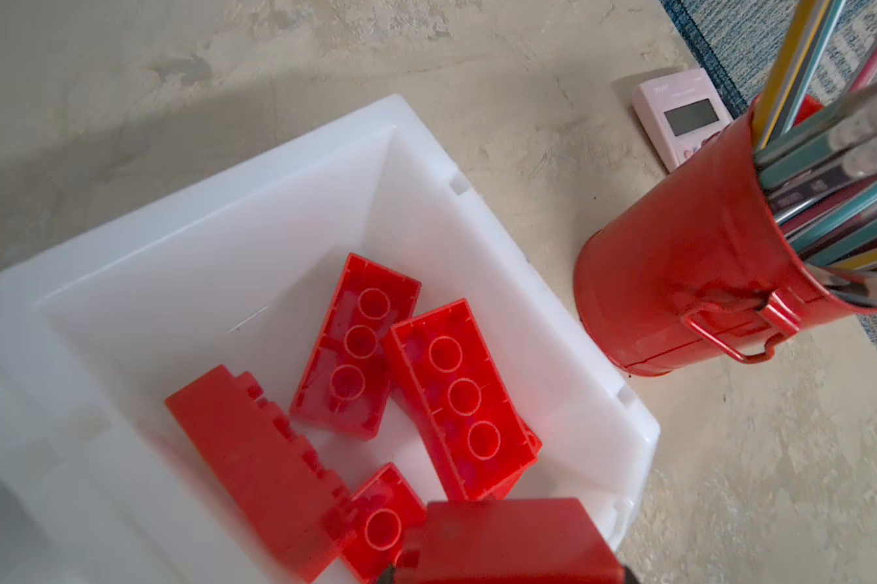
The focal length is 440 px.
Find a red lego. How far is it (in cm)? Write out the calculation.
Location: (456, 401)
Edges: (416, 317), (500, 486)
Size in pixels = sqrt((500 - 416)^2 + (486 - 317)^2) = 189 px
True size: about 6.4 cm
Depth = focal length * true size / size in pixels = 440 * 6.4 / 189 = 14.9 cm
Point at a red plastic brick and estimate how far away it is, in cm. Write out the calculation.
Location: (342, 390)
Edges: (330, 428), (391, 270)
Size in pixels = sqrt((391 - 330)^2 + (428 - 270)^2) = 169 px
True size: about 6.4 cm
Depth = focal length * true size / size in pixels = 440 * 6.4 / 169 = 16.7 cm
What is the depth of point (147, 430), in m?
0.097
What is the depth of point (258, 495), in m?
0.133
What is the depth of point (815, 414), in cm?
32.0
